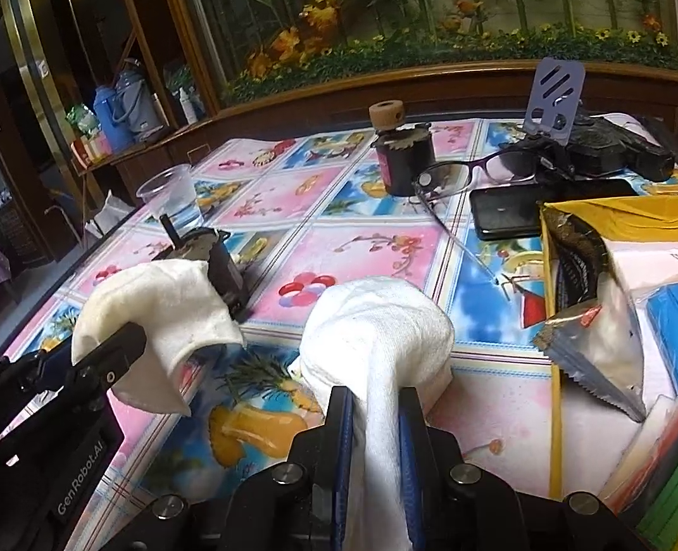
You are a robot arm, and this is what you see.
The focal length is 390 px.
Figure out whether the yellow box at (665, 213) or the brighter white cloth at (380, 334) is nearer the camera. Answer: The closer one is the brighter white cloth.
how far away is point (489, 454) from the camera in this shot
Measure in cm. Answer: Roughly 16.0 centimeters.
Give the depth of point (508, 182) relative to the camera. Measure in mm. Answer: It's roughly 356 millimeters from the lens.
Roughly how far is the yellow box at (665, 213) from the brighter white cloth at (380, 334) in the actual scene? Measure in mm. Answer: About 238 millimeters.
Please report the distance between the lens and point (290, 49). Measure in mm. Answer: 1252 millimeters, roughly.
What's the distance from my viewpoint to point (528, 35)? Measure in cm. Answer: Roughly 95.5 centimeters.
